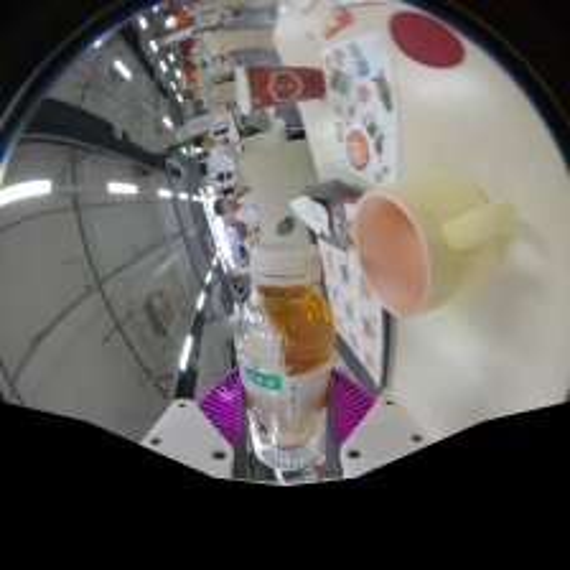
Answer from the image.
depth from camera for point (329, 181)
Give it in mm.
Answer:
312
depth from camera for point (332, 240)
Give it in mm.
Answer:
433
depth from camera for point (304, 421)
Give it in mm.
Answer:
113
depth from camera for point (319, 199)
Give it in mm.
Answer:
410
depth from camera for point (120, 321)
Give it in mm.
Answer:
3390
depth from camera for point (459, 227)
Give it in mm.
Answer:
81
